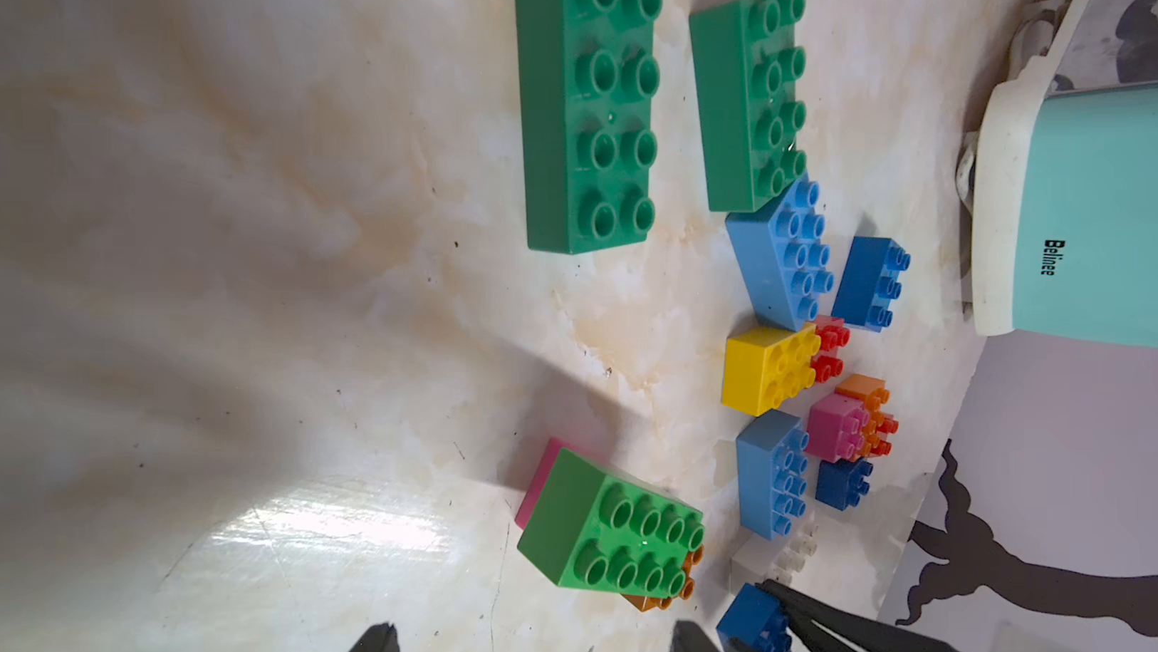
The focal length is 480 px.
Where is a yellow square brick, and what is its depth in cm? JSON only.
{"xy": [767, 375], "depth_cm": 21.4}
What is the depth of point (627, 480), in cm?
13.5
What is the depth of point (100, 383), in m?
0.09
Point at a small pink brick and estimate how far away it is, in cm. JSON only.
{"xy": [838, 416], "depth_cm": 29.1}
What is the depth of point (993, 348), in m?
0.63
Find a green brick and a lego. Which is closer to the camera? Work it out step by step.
Green brick: pixel (587, 16), depth ≈ 11.1 cm
Lego: pixel (748, 60), depth ≈ 15.4 cm
Compare the depths: 11.1 < 15.4
Closer to the camera: green brick
